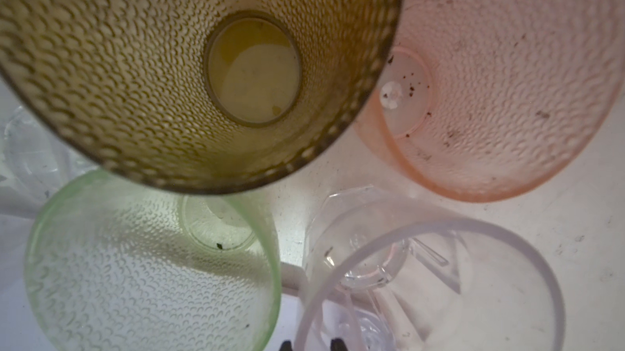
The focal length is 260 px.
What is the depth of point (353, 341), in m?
0.15
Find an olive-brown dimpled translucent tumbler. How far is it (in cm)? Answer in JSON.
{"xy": [97, 41], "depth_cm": 7.0}
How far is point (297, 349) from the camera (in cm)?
8.7
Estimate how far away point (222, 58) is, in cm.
13.4
